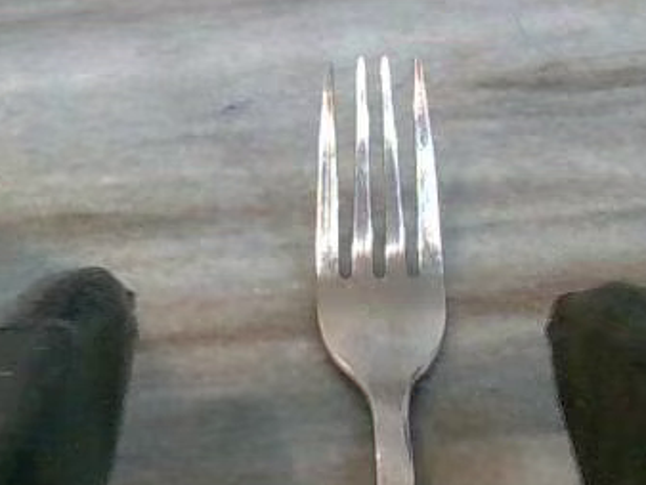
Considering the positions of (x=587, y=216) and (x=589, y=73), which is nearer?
(x=587, y=216)

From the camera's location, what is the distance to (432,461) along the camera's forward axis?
115 millimetres

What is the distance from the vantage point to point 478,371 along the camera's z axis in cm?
12.8

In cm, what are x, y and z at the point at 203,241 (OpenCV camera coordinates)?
(-2.4, 0.0, 15.5)

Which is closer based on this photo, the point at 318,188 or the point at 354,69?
the point at 318,188

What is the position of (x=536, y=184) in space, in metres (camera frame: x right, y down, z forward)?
(0.043, -0.012, 0.165)

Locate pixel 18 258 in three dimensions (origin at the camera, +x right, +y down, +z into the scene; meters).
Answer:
(-0.062, 0.003, 0.154)

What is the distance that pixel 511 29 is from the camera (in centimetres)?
21.8

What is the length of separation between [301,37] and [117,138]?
0.064 metres

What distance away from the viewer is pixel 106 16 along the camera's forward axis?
241mm

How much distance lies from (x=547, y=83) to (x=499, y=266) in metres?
0.068

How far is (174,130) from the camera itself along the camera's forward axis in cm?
18.8

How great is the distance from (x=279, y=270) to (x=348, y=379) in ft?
0.096

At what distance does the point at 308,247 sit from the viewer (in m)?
0.152

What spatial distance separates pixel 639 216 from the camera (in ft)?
0.510

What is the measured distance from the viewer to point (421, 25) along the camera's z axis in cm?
22.2

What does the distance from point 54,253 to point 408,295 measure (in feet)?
0.236

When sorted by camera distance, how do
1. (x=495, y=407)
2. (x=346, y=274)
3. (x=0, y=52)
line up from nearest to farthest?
(x=495, y=407) < (x=346, y=274) < (x=0, y=52)

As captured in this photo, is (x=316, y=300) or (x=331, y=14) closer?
(x=316, y=300)

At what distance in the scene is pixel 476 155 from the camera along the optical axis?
0.173m

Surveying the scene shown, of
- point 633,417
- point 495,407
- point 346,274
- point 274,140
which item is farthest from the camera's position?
point 274,140

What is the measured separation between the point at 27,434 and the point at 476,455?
72 millimetres
